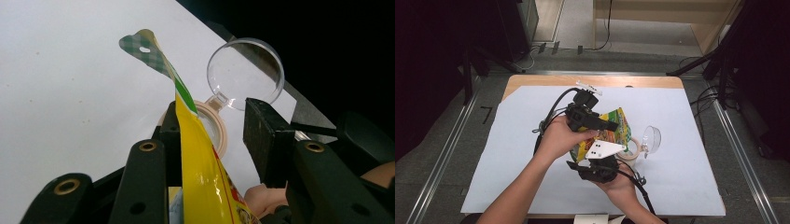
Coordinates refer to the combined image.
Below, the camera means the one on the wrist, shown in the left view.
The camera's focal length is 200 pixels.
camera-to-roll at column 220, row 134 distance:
236 mm
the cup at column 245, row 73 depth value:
213 mm
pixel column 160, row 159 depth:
66 mm
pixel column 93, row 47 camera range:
315 mm
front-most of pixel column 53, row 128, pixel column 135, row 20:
pixel column 53, row 128
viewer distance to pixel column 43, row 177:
222 mm
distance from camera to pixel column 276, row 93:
207 mm
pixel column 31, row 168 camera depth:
221 mm
